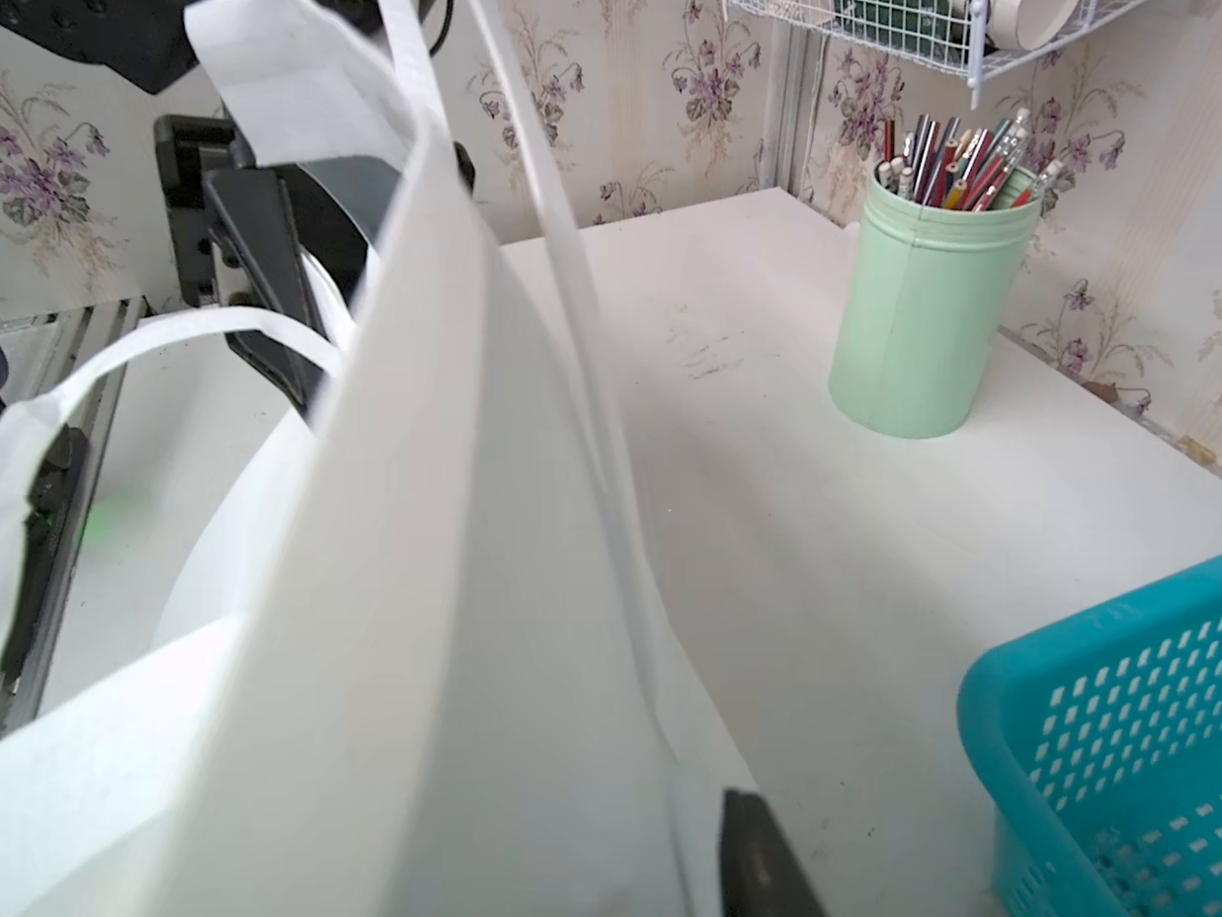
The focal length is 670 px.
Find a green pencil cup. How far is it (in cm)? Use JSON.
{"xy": [937, 262], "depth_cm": 40.0}
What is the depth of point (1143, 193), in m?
0.497
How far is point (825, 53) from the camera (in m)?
0.762
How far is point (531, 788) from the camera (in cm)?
7.4
